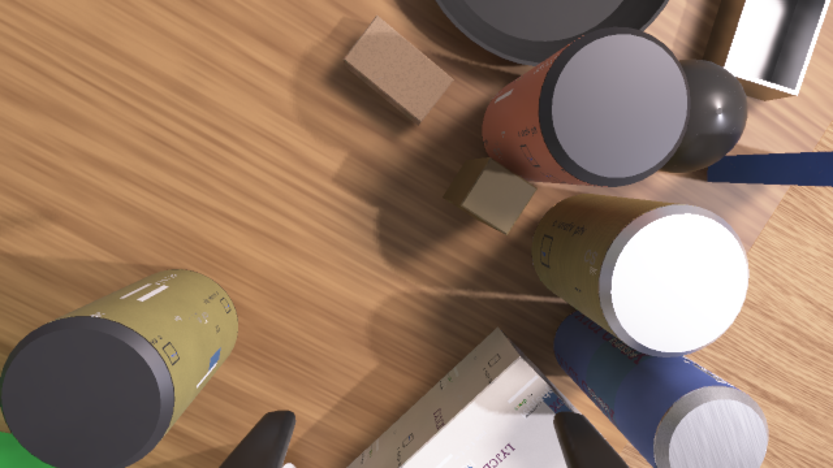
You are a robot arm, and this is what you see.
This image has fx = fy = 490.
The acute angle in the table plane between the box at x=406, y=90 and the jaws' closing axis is 38°.
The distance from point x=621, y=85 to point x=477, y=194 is 8 cm.
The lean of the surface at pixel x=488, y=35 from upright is 45°.
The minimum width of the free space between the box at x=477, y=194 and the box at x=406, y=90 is 4 cm.
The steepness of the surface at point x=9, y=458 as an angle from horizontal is 90°.
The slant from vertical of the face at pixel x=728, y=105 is 79°.
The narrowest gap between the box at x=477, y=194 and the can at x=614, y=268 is 3 cm.
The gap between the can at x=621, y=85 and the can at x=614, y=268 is 2 cm.
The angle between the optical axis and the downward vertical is 9°.
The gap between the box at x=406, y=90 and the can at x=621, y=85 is 3 cm.
